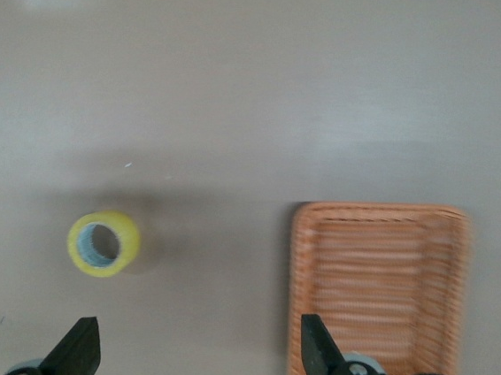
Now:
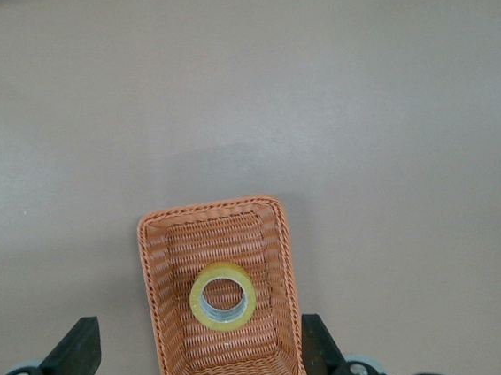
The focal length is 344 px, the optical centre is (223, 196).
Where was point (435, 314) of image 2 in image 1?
out of view
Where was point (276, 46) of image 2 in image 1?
[490, 34]
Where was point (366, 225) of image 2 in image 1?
out of view
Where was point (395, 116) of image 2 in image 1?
out of view
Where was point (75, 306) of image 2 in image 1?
[202, 282]
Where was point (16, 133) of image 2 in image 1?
[173, 92]
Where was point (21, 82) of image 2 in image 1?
[188, 37]
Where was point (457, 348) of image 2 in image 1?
out of view
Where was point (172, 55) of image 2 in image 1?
[362, 29]
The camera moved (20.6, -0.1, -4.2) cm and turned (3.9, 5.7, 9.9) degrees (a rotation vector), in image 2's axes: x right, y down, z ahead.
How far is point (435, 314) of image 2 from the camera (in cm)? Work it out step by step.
In image 1: out of view, so can't triangulate
Depth: about 62.3 cm
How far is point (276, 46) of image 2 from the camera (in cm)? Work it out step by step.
In image 1: (490, 34)
Lens distortion: small
Without the rotation = (490, 34) rotated by (-3.9, -5.7, -9.9) degrees = (406, 35)
Shift in x = 406 - 276 = 130 px
Pixels from centre = 406 - 223 = 183 px
Depth = (focal length * move right - pixels from centre * move ahead) / shift = (344 * 20.6 - 183 * (-4.2)) / 130 = (7086.4 - (-768.6)) / 130 = 7855 / 130 = 60.4 cm
